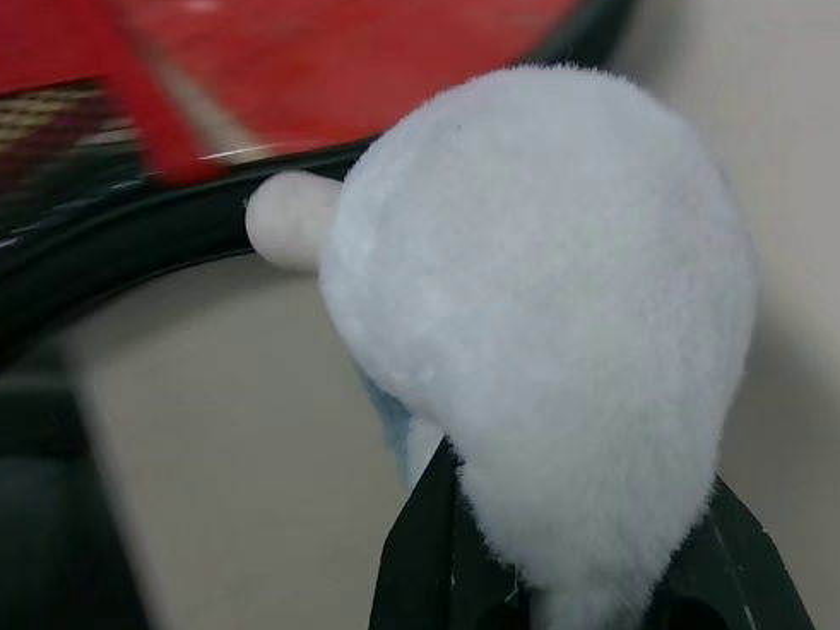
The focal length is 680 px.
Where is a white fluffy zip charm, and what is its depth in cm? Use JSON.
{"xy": [539, 319], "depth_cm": 6.2}
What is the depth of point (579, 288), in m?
0.063
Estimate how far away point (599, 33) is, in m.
0.181
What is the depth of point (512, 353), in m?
0.063
